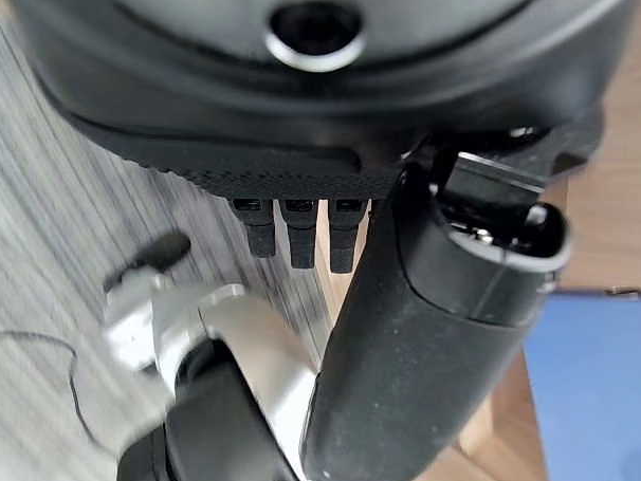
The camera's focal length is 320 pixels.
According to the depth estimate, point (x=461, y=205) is six centimetres from the camera.
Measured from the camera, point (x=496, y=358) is seven centimetres away.
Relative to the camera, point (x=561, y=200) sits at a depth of sixty-four centimetres.
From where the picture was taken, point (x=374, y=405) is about eight centimetres away.
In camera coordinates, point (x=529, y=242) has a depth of six centimetres.
